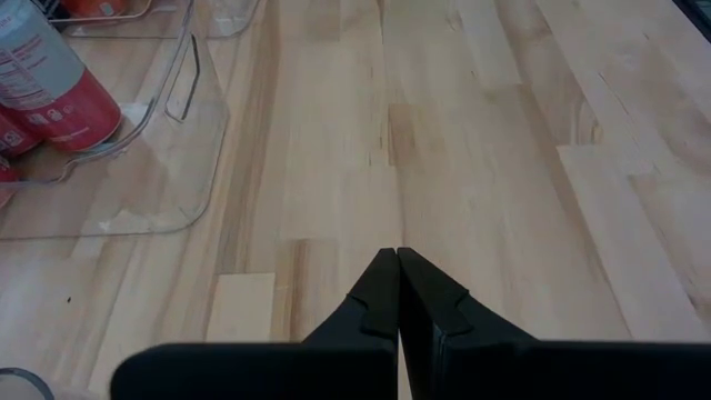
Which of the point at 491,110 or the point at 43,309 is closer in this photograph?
the point at 43,309

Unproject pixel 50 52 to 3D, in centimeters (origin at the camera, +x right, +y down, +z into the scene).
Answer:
(-23.1, -11.3, 26.7)

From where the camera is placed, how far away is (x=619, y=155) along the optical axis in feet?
0.986

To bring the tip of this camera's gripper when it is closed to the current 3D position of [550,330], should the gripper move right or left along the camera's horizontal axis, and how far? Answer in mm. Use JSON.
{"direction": "right", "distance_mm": 113}

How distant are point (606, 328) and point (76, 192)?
41.7 cm

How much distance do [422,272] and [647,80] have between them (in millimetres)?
395

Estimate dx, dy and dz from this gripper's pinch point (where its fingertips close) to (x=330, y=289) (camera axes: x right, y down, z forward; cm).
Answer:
(-2.9, 4.1, 14.1)

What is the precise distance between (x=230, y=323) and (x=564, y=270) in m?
0.233

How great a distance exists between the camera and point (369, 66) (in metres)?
0.374

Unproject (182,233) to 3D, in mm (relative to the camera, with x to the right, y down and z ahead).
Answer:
(-137, 24, 279)

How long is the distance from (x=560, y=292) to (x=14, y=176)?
0.444 metres

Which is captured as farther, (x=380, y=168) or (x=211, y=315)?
(x=380, y=168)

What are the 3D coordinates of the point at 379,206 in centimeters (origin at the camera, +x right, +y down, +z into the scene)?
(1.7, 0.2, 28.5)

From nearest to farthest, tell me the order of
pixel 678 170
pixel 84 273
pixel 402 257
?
1. pixel 402 257
2. pixel 84 273
3. pixel 678 170

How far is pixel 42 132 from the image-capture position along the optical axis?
0.301m

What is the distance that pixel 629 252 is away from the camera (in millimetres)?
254

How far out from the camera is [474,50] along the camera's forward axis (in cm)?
38.1

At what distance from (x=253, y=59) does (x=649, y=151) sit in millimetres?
387

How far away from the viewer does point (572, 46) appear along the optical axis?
0.378 metres

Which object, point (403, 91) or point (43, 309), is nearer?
point (43, 309)

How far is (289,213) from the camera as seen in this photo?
28.5 centimetres

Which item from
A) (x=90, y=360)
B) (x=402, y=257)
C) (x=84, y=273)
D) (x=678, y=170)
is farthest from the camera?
(x=678, y=170)

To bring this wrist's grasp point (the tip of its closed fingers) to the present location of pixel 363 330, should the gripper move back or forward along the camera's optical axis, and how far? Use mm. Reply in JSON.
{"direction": "back", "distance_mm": 50}

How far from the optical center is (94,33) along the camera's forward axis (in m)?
0.427

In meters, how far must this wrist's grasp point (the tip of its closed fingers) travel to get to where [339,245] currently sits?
0.161

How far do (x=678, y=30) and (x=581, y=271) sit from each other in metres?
0.328

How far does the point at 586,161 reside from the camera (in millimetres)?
298
